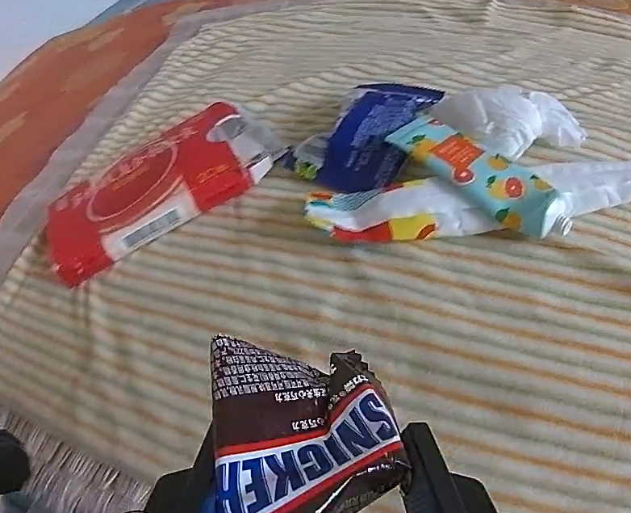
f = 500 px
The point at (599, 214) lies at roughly 23.8 cm from the camera.
